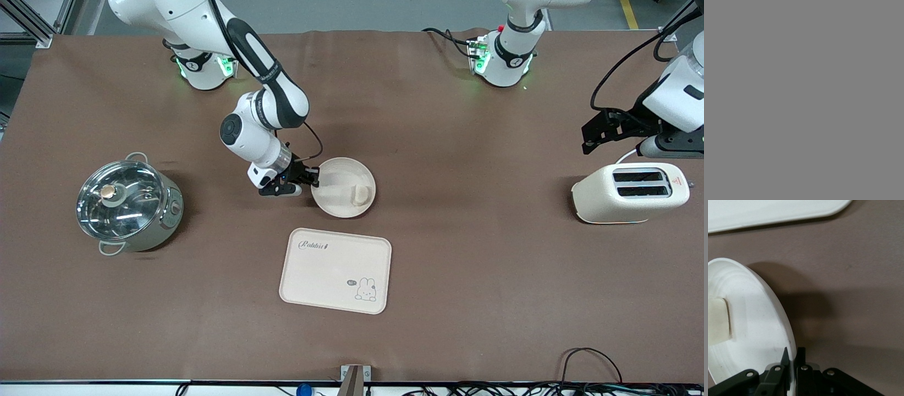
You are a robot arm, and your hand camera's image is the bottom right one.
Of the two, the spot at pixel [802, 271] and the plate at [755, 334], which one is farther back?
The plate at [755, 334].
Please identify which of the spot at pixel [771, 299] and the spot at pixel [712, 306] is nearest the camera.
The spot at pixel [771, 299].
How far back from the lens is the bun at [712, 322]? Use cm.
20.5 centimetres.
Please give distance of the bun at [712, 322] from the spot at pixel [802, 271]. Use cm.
13.7 centimetres.
